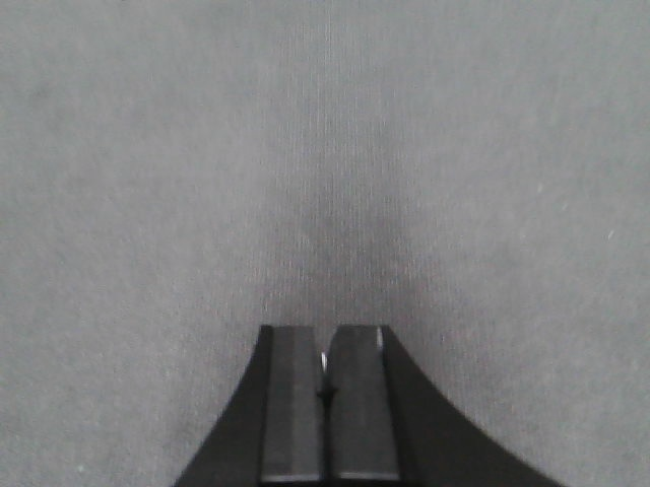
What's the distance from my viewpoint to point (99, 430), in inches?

9.9 in

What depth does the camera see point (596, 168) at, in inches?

11.7 in

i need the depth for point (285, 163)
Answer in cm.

30.9 cm

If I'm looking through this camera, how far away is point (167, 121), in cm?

32.4 cm

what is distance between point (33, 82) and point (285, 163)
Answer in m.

0.185 m

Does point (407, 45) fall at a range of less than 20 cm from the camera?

No

